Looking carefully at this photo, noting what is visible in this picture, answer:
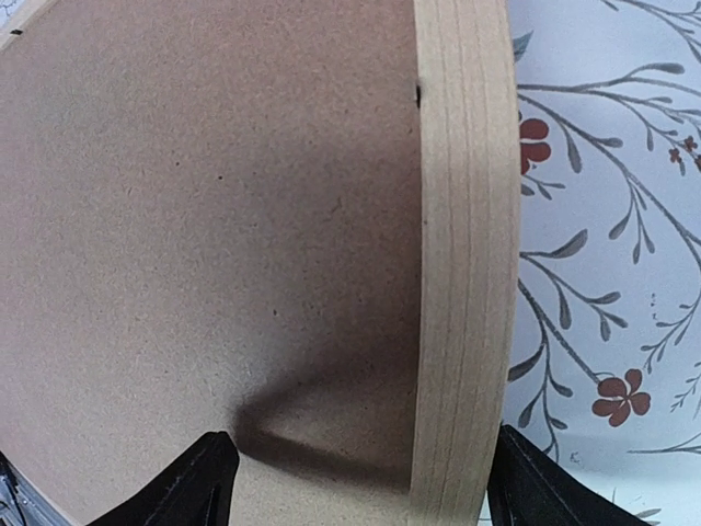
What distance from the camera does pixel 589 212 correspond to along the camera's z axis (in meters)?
0.078

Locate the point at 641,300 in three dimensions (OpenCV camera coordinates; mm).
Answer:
(74, 10, 76)

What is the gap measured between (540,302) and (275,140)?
0.257ft

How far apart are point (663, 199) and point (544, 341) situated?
4.8 centimetres

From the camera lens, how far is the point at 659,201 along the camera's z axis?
0.232 ft

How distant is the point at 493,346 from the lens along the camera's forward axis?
0.255 feet

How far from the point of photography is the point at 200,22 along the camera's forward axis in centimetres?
8.9

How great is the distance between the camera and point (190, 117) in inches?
3.69

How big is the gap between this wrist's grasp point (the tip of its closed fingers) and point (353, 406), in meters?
0.014

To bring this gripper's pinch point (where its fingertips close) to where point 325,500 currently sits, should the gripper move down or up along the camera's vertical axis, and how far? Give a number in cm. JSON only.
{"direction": "down", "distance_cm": 2.4}

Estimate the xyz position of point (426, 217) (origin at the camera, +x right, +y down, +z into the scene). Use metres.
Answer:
(0.016, -0.009, 0.078)

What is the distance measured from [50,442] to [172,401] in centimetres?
11.7

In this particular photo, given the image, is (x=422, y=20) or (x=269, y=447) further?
(x=269, y=447)

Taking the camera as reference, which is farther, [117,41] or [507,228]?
[117,41]

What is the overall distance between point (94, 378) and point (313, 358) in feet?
0.306

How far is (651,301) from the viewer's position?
7.5 centimetres

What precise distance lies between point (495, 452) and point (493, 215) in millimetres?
60

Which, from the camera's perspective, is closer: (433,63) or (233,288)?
(433,63)

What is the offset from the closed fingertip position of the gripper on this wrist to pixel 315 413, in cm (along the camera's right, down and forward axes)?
(-1.2, -1.0, 0.5)

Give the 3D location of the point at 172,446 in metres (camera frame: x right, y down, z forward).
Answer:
(-0.064, 0.066, 0.111)

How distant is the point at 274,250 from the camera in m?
0.094

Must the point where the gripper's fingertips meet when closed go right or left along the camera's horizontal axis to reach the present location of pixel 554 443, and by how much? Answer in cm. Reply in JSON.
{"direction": "right", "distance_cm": 5.7}

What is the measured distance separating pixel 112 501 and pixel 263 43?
0.667ft

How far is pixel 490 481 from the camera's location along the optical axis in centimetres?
8.6

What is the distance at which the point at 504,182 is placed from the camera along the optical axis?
7.3 centimetres
